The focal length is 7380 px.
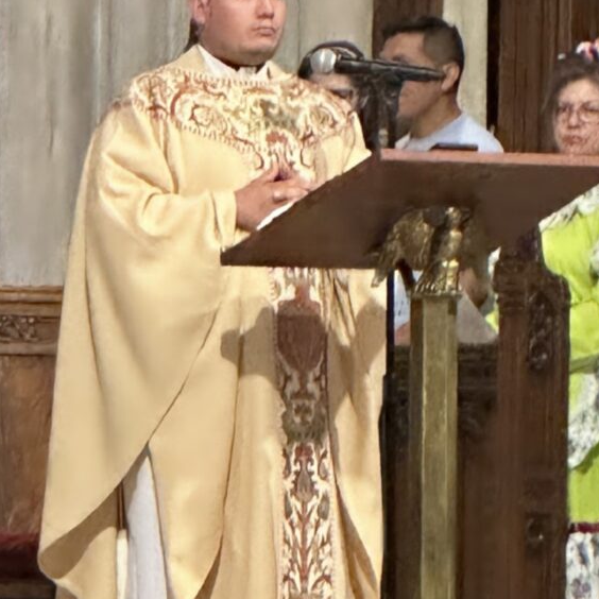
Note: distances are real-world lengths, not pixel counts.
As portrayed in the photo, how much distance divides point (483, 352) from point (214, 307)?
15.4 ft

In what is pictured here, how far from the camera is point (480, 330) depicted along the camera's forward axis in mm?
20878

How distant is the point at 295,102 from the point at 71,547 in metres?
1.09

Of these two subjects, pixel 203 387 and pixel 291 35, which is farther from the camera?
pixel 291 35

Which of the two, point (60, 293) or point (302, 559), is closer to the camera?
point (302, 559)

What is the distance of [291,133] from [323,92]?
0.28 meters

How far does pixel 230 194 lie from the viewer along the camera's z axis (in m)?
15.4

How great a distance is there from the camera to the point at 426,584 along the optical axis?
46.6 ft

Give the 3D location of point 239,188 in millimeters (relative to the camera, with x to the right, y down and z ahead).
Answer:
(-126, -233, 15463)

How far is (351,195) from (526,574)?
5748 mm

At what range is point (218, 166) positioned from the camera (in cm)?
1587

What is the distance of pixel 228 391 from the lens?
15.7m

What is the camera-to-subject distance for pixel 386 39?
20.3 metres

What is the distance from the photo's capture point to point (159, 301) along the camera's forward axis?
15609 millimetres

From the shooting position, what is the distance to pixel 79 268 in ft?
52.3

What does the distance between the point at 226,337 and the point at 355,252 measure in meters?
1.17

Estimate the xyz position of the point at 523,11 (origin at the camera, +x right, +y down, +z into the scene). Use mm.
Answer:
(694, -895, 22919)

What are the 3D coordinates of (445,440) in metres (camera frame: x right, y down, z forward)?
(0.28, 0.27, 14.33)

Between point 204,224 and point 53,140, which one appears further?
point 53,140

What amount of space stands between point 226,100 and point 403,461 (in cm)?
420

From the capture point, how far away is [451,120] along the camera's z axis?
66.3ft
